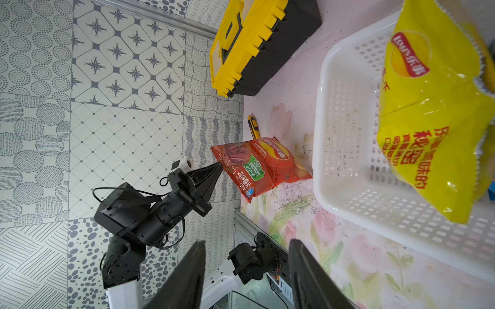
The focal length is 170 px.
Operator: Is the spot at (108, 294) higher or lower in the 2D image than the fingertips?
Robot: lower
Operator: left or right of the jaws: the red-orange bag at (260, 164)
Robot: right
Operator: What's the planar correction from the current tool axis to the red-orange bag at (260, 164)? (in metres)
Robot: right: 0.031 metres, down: 0.110 metres
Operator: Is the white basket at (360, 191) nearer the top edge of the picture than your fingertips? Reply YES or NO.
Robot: YES
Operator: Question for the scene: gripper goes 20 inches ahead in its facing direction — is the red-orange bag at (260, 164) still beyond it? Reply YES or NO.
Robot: NO
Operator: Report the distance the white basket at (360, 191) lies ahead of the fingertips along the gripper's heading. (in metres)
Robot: 0.195 metres
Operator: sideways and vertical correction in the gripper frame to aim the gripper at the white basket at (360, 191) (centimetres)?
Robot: right: 21.0 centimetres, down: 11.8 centimetres
